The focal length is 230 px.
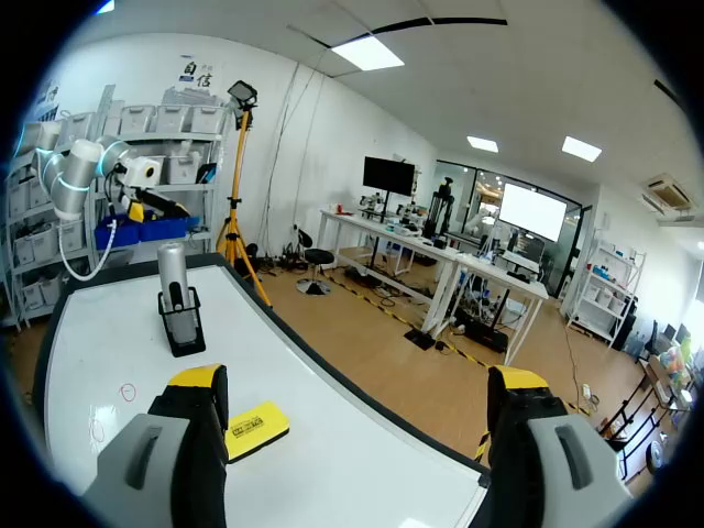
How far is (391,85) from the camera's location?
2.481 m

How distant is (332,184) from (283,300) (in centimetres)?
197.4

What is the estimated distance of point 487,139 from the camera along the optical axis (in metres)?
3.414

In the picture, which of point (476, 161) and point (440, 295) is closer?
point (440, 295)

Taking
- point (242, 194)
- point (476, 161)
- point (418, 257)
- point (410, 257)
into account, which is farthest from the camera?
point (476, 161)

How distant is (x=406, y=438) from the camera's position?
27.0 cm

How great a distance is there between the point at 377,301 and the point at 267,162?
2.021 metres

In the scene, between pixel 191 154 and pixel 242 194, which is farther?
pixel 242 194

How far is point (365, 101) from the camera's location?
3052 millimetres

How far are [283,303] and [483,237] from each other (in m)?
2.437

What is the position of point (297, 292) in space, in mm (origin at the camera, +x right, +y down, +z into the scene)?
(-602, 226, 2256)

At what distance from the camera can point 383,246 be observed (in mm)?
4238

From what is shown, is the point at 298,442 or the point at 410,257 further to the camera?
the point at 410,257

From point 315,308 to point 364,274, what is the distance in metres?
1.087

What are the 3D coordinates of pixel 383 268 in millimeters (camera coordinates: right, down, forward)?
(368, -6, 3342)

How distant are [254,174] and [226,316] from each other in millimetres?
2345

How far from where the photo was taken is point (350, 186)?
3.525m

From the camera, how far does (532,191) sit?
1.475 metres

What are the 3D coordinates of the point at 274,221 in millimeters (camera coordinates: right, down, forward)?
(-1039, -595, 2720)

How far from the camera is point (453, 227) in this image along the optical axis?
5.543 metres

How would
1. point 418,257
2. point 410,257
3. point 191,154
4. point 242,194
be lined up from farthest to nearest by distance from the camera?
1. point 418,257
2. point 410,257
3. point 242,194
4. point 191,154

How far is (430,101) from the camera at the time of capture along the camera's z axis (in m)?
2.730

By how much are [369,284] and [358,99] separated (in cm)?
285.0
